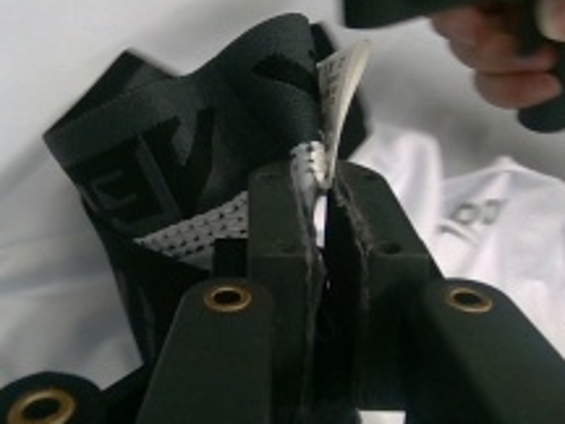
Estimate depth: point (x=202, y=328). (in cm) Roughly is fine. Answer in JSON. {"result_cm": 7}
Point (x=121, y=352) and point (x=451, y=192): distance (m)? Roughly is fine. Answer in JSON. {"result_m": 0.17}
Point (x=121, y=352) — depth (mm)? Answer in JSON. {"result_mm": 160}
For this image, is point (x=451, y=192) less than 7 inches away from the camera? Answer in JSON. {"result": false}
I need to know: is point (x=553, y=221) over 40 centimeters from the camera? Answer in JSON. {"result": false}
